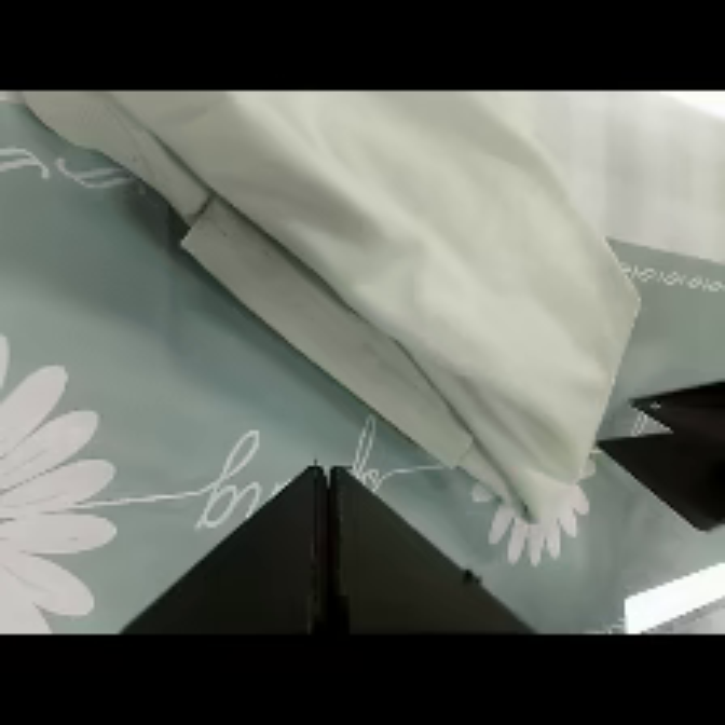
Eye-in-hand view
Prompt: Compute the depth of the spot at <89, 186> in camera coordinates. Tell me briefly.
Response: That's 273 mm.

Prompt: Pick the farther one: the spot at <684, 231> or the spot at <147, 176>. Tell me briefly.
Response: It would be the spot at <684, 231>.

Prompt: What's the distance to the spot at <72, 334> from the camera position? Tell me briefly.
Response: The depth is 268 mm.

Prompt: Compute the depth of the spot at <648, 422> in camera coordinates. Tell me briefly.
Response: Maybe 522 mm.

Prompt: From where the camera is, is the spot at <144, 500> the more distant one compared to the spot at <642, 548>? Reply YES or NO.
Response: NO

Prompt: Compute the norm of the vector from the spot at <89, 186> to the spot at <72, 334>. Tell me briefly.
Response: Roughly 53 mm in a straight line.

